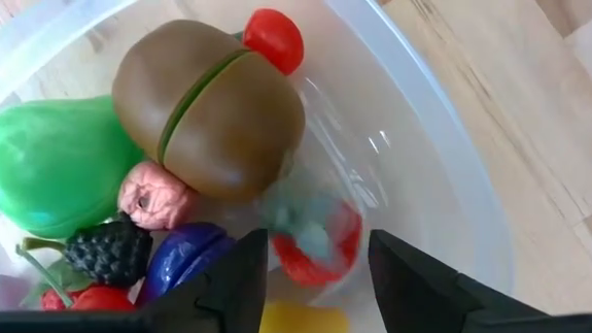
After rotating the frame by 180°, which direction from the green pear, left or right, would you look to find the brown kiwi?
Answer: left
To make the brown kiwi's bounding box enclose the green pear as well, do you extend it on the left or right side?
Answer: left
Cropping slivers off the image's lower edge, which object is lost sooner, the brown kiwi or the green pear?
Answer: the green pear
